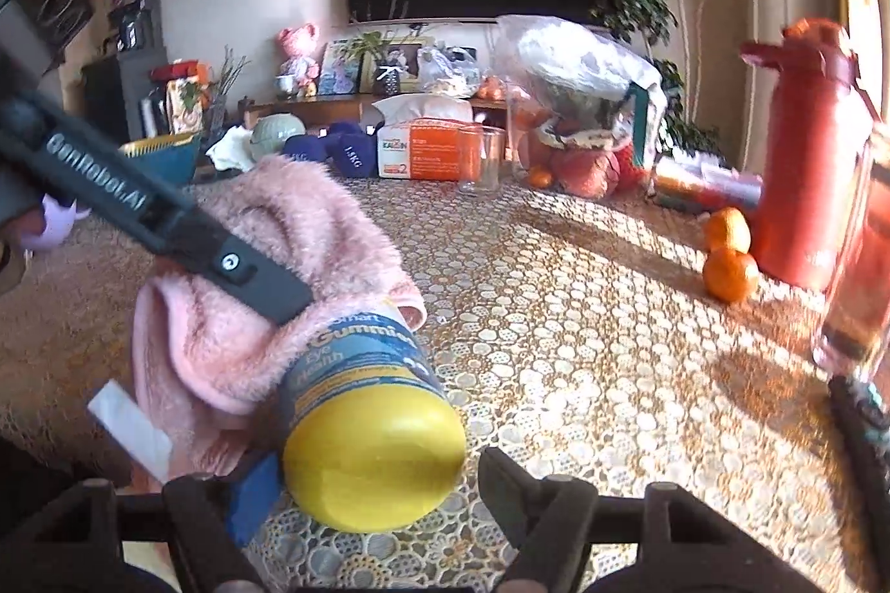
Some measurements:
The range from the camera to the yellow cap at column 372, row 465 is 11.7 cm.
For the yellow cap at column 372, row 465, the width is 5.0 cm.
Judging by eye, the cloth at column 237, row 329 is 16.7 cm from the camera.
